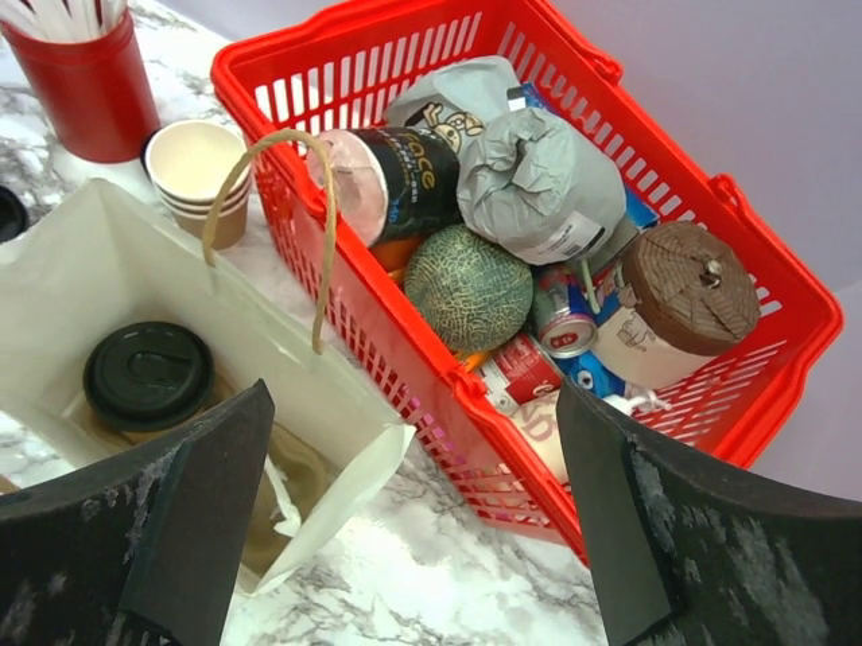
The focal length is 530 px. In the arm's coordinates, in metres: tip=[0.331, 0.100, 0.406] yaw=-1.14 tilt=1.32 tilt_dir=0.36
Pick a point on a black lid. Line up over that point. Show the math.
Black lid: at (151, 373)
Where the gripper would land: (355, 480)
Error right in the picture ≈ -0.141 m
Error up in the picture ≈ 0.090 m
Picture right, in the arm's axes = (cos(yaw), sin(yaw)) = (cos(-1.14), sin(-1.14)) = (0.418, -0.909)
Picture up, in the arm's axes = (-sin(yaw), cos(yaw)) = (0.909, 0.418)
Move = error right × picture right + error up × picture up = -0.141 × (0.418, -0.909) + 0.090 × (0.909, 0.418) = (0.023, 0.166) m
New position = tip + move = (0.331, 0.100) + (0.023, 0.166) = (0.354, 0.266) m
Length of the move = √(0.023² + 0.166²) = 0.168 m
Lined up before the move (within 0.02 m)? 0.168 ≥ 0.02, so no
